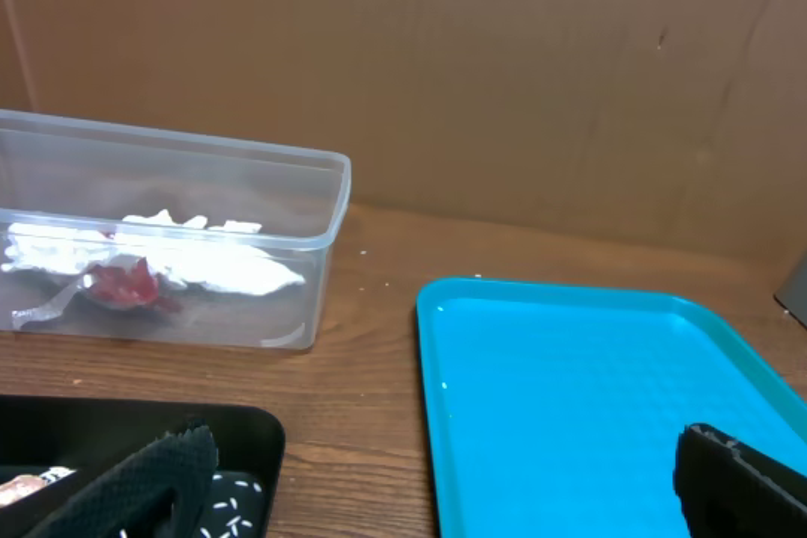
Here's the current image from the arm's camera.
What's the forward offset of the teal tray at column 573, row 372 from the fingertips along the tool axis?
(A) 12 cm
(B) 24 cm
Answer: B
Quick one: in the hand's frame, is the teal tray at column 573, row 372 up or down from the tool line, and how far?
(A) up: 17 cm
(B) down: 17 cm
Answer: B
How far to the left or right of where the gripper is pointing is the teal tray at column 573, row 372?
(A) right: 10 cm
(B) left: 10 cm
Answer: A
